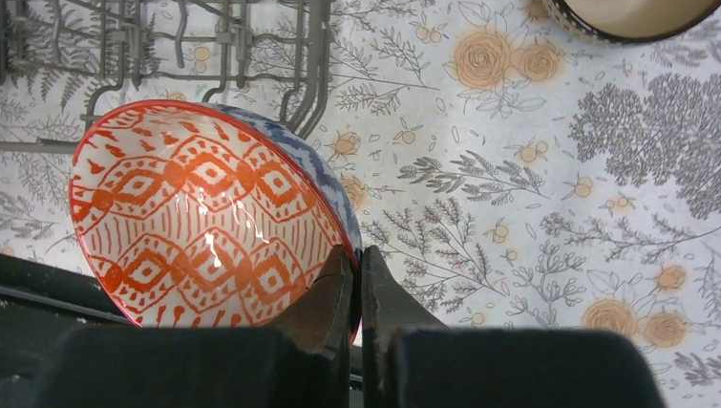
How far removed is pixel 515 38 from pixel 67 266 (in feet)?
1.313

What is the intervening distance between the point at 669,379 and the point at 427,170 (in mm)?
242

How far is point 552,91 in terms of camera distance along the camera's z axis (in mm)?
301

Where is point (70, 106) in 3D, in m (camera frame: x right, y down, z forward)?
(-0.235, -0.079, 0.331)

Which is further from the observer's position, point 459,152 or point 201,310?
point 459,152

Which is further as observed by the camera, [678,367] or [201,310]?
[678,367]

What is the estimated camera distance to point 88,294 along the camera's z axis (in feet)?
1.133

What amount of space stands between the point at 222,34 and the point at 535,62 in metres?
0.230

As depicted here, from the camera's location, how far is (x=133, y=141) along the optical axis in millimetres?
145

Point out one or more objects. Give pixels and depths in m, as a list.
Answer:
- red-patterned bowl (201, 229): 0.185 m

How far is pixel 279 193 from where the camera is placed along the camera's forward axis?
0.175 metres

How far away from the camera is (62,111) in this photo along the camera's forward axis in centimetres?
33.2

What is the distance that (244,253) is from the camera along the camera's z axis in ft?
0.628

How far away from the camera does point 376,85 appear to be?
310 millimetres

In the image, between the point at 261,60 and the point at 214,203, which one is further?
the point at 261,60

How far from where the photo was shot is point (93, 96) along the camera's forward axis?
328 millimetres

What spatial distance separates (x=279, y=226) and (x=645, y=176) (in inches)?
10.70

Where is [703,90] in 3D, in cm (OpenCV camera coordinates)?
(24.5, -8.1, 29.2)
